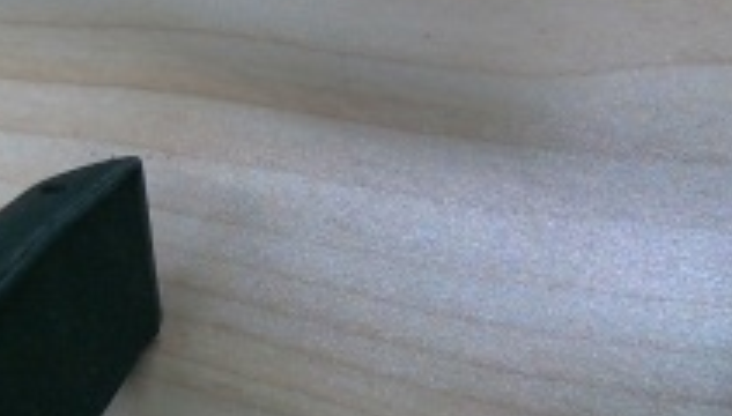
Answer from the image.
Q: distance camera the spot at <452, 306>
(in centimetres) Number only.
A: 12.5
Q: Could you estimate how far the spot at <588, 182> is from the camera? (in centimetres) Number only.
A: 13.0
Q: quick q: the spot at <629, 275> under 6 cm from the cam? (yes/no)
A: No
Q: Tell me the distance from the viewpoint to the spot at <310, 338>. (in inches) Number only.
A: 5.0
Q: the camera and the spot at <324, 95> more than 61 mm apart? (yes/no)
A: Yes
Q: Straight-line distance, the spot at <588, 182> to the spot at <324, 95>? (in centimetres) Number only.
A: 5.1
